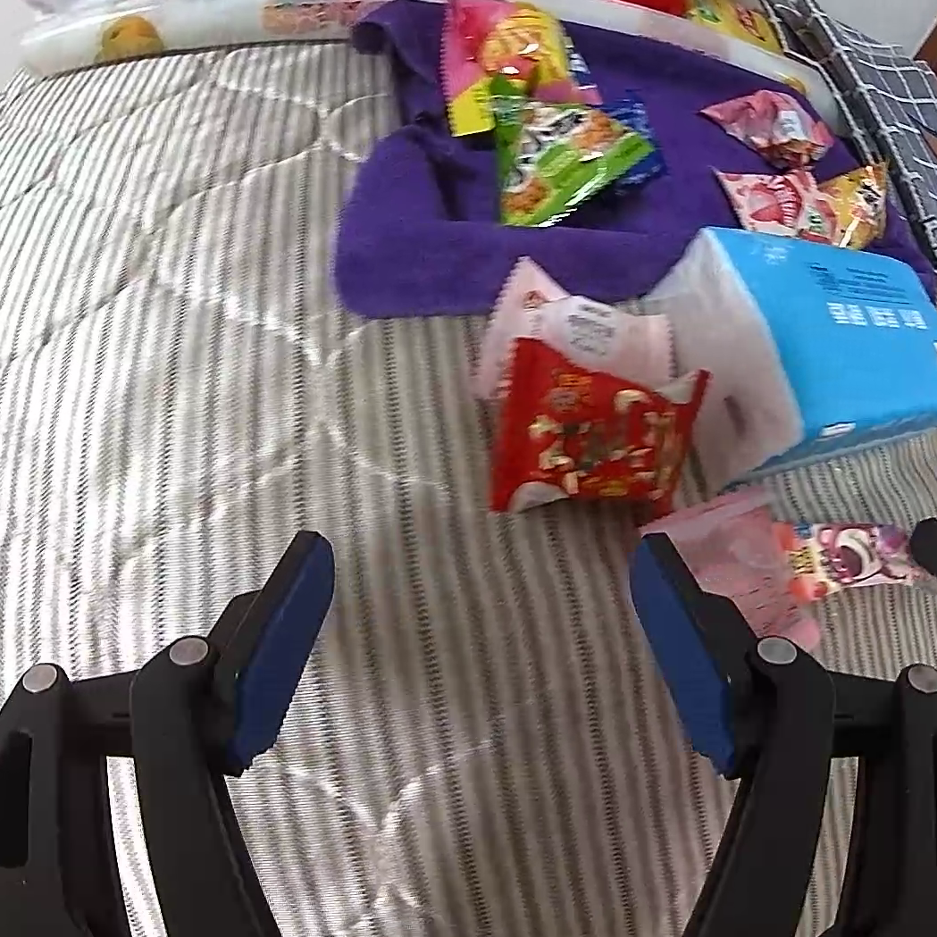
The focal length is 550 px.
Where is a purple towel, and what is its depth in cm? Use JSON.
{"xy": [424, 246], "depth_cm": 17.9}
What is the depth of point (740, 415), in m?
0.176
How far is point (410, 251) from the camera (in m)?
0.181
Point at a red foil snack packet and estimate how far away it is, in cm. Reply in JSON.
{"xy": [578, 430], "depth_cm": 16.5}
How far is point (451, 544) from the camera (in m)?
0.167
